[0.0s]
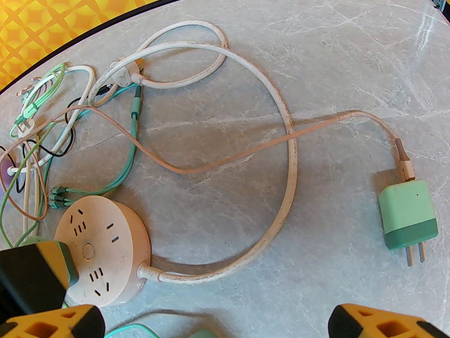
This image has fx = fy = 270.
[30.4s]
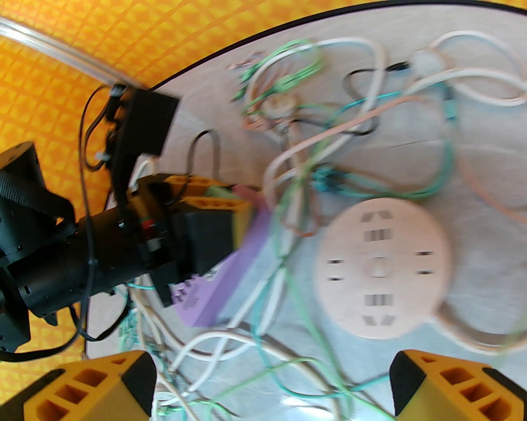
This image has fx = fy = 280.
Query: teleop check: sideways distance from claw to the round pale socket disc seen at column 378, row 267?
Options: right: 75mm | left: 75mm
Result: right: 75mm
